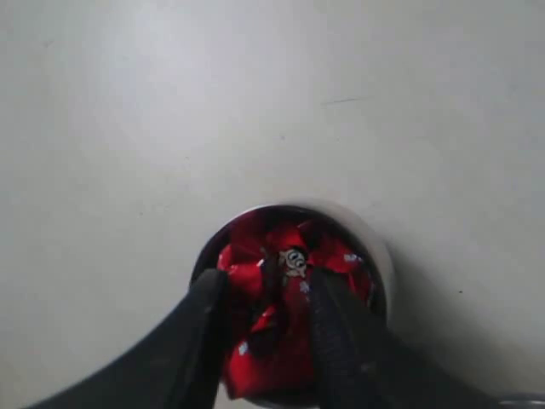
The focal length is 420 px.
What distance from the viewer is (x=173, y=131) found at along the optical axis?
0.239m

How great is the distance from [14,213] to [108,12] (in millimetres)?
137

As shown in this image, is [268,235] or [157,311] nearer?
[268,235]

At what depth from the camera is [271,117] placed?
0.224m

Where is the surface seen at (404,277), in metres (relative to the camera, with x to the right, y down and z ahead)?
(0.063, 0.043, 0.200)

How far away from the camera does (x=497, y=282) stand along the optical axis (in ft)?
0.623

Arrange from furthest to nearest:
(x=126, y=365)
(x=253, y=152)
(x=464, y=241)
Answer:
(x=253, y=152) → (x=464, y=241) → (x=126, y=365)

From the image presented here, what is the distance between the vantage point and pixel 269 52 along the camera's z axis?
0.228 metres

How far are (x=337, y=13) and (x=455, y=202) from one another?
11.2 centimetres

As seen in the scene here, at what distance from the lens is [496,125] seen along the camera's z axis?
19.5 cm

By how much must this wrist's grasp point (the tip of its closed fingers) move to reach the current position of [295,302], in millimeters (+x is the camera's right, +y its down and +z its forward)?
(8, 3, 6)

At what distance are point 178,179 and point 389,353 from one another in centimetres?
17.9

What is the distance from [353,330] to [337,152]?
0.139 meters

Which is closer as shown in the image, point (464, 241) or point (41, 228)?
point (464, 241)

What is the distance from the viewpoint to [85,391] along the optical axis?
0.062 metres

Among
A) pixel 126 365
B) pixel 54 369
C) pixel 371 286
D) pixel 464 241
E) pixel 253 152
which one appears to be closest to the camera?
pixel 126 365

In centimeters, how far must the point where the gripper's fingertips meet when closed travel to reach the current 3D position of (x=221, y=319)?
2.0

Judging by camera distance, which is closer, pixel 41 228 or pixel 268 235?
pixel 268 235

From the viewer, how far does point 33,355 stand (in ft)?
0.822

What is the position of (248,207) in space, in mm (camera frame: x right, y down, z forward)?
(-12, 11, 224)

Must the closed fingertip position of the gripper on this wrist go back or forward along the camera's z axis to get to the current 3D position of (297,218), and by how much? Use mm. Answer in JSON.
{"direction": "forward", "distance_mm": 21}

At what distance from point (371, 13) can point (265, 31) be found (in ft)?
0.185

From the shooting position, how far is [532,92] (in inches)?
7.57

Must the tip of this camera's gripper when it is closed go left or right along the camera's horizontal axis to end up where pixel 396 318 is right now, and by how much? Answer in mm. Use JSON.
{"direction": "right", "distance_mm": 60}

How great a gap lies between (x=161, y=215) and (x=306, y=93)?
105mm

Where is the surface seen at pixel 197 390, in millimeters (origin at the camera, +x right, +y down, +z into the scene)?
(-13, 36, 75)

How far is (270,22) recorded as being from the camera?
22.9 centimetres
